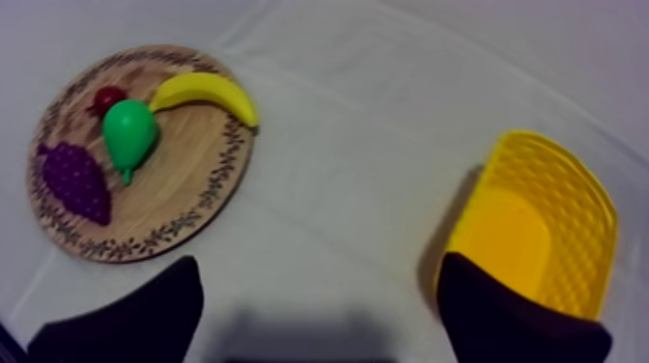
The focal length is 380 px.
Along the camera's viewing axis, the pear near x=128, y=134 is 35.1 centimetres out.
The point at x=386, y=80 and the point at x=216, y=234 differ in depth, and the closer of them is the point at x=216, y=234.
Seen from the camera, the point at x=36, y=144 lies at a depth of 37.1 centimetres.
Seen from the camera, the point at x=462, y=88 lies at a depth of 49.6 centimetres.
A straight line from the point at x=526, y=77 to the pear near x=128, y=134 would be 55.9 centimetres long.
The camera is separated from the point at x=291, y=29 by 50.4 centimetres.
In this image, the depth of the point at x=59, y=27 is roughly 47.0 centimetres.
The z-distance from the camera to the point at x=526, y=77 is 52.2 centimetres.
